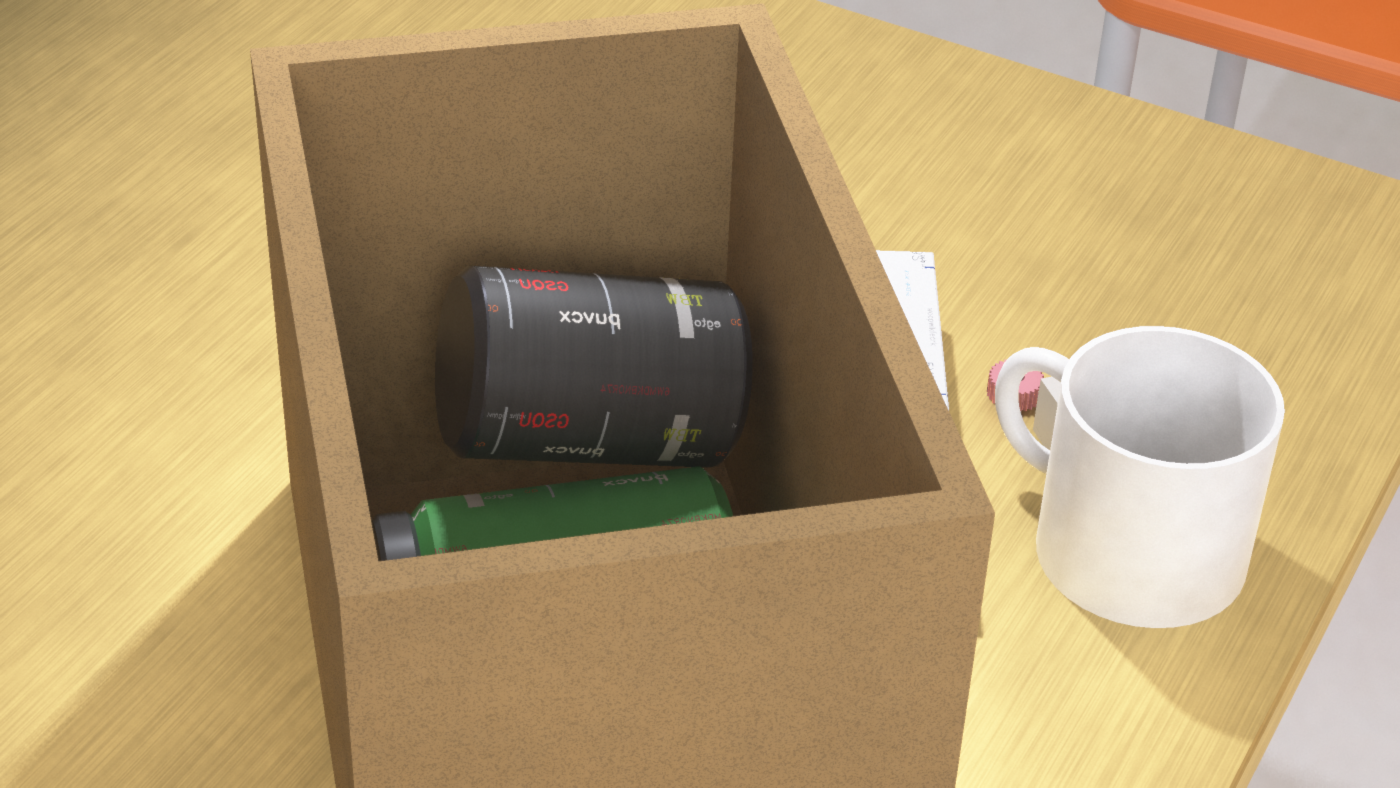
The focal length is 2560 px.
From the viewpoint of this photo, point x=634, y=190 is 103.5 cm away.
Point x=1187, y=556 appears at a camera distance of 103.4 cm.
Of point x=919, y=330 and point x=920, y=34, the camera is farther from point x=920, y=34.
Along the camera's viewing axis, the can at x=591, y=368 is 96.4 cm out.
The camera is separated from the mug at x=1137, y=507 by 102.0 cm.
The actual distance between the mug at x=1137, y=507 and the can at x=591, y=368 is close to 22.9 cm.
